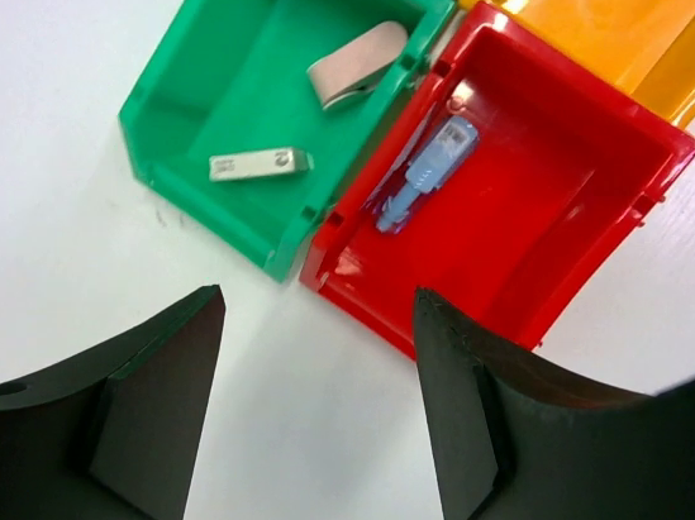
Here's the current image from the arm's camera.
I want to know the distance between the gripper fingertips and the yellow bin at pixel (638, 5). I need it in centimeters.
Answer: Approx. 27.4 centimetres.
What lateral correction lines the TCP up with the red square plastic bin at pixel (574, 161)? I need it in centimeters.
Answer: 15.1 centimetres right.
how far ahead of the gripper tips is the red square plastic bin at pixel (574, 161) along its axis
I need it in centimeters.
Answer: Approx. 14.2 centimetres.
